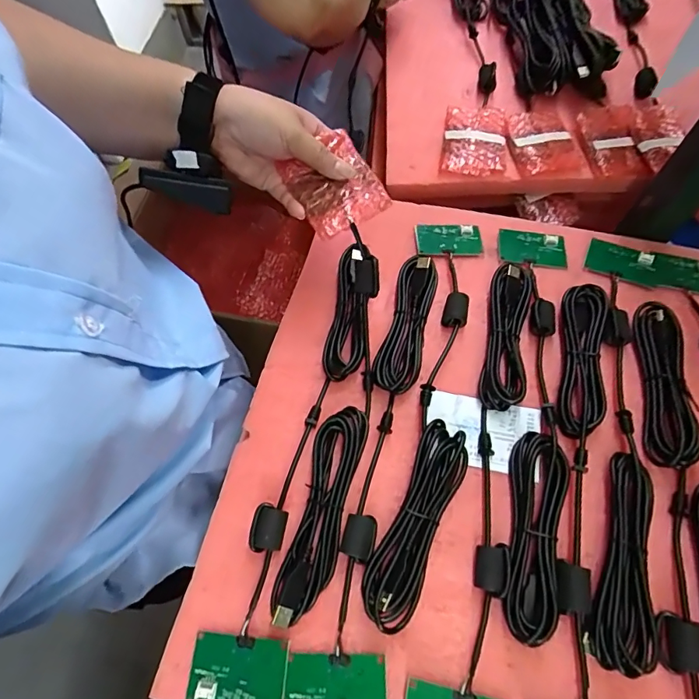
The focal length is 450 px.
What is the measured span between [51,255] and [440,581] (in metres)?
0.318

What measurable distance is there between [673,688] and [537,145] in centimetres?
52.5

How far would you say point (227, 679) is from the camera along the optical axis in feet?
1.031

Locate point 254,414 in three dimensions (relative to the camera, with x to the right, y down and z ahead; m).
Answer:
(-0.084, 0.058, 0.398)

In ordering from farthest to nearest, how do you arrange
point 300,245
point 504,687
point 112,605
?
point 300,245 → point 112,605 → point 504,687

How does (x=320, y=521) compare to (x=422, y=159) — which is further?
(x=422, y=159)

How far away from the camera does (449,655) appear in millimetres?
308

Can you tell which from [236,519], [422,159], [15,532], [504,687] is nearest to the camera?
[15,532]

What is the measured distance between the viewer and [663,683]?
0.302m

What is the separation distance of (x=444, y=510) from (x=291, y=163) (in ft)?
1.032

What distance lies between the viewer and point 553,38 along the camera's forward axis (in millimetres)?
554

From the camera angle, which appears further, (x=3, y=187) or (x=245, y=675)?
(x=245, y=675)

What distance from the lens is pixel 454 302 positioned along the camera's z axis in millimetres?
426

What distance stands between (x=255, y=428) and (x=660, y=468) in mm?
332

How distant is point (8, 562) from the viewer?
16.0cm

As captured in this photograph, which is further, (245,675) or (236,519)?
(236,519)

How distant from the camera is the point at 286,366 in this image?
0.417m

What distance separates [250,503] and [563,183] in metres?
0.501

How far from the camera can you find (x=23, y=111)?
0.615 ft

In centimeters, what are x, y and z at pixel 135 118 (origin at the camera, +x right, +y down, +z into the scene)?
(-16.1, -17.4, 33.8)

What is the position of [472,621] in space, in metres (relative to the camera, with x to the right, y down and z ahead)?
(0.087, 0.191, 0.316)

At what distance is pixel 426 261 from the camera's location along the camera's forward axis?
0.447 metres
